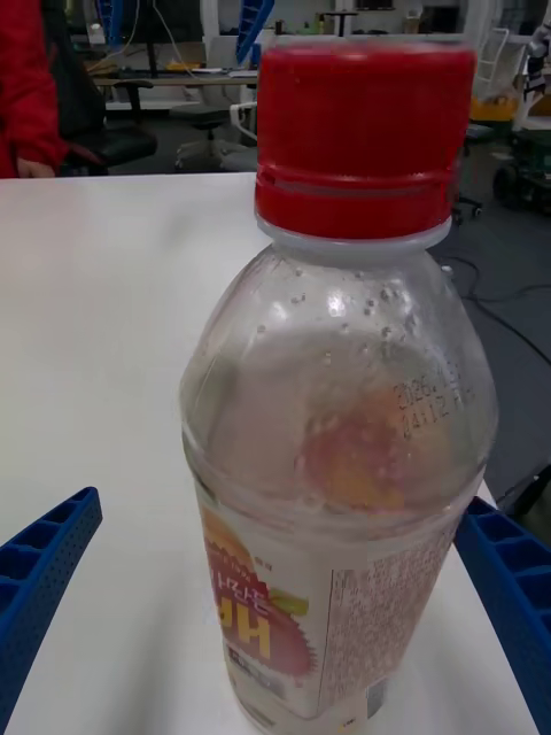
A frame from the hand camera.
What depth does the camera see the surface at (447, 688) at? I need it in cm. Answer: ~18.2 cm
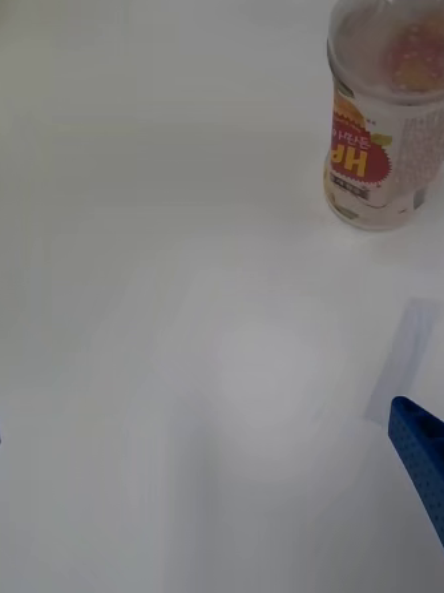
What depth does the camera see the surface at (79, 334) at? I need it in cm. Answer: ~36.5 cm
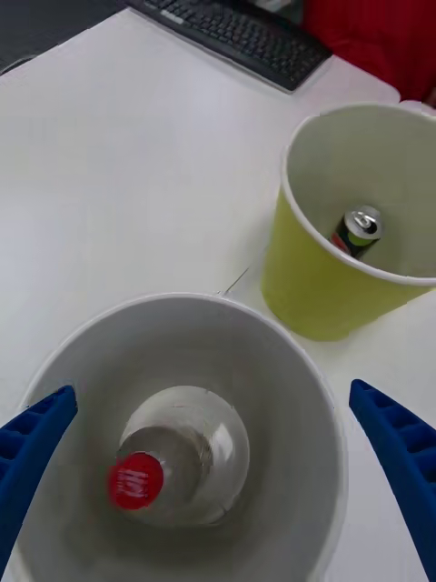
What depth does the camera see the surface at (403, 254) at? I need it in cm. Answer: ~42.9 cm
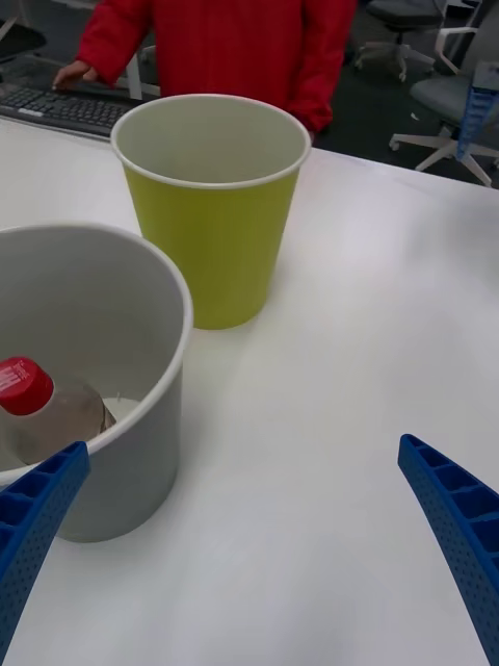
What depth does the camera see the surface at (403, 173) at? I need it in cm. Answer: ~84.3 cm
